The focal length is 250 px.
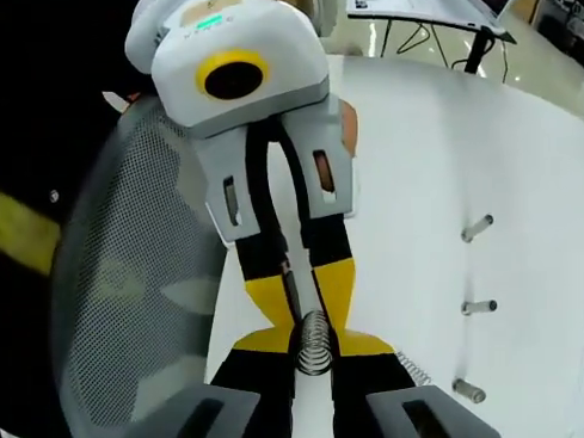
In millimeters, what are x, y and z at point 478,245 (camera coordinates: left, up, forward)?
(-226, -33, 246)

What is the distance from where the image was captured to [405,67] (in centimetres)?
38.2

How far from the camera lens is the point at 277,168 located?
0.334 metres

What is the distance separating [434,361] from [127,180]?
37.7 centimetres

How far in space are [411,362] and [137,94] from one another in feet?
1.358

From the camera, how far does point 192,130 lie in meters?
0.114

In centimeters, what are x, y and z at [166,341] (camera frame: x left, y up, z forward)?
(15.3, -14.7, 25.2)

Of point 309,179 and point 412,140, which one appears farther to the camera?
point 412,140

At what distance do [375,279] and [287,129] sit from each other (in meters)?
0.197

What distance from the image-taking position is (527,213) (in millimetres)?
243

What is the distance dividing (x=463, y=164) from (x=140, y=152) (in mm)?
408

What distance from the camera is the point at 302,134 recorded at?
0.123 meters

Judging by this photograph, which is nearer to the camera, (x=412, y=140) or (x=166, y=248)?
(x=166, y=248)

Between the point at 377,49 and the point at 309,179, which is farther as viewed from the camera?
the point at 377,49

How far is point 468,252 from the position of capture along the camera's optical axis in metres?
0.246

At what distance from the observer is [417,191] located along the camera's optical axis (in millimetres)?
287

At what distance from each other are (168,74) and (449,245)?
0.304 meters

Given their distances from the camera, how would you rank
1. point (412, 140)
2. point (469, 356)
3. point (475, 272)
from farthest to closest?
point (412, 140)
point (475, 272)
point (469, 356)

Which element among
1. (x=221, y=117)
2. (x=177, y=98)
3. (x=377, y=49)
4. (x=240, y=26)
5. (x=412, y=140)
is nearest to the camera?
(x=240, y=26)

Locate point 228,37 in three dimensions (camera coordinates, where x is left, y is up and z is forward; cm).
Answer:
(2.2, 5.9, 6.5)

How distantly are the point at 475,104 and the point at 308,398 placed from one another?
51.3 centimetres

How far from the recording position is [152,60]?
85mm

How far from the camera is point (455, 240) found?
0.255 meters
